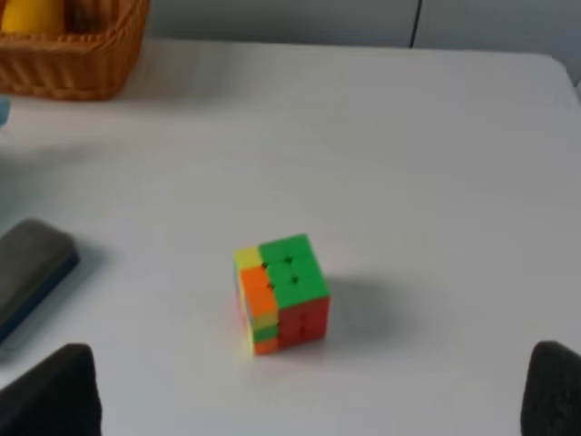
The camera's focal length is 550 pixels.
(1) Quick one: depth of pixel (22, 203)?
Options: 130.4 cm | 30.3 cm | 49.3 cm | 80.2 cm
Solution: 49.3 cm
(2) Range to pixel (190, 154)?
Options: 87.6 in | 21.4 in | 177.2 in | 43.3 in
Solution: 21.4 in
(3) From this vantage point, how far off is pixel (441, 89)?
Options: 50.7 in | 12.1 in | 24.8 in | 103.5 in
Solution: 24.8 in
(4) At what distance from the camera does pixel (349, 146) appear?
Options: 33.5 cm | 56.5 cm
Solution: 56.5 cm
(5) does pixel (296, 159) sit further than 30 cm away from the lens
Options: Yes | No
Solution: Yes
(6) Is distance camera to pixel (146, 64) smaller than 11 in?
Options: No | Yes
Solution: No
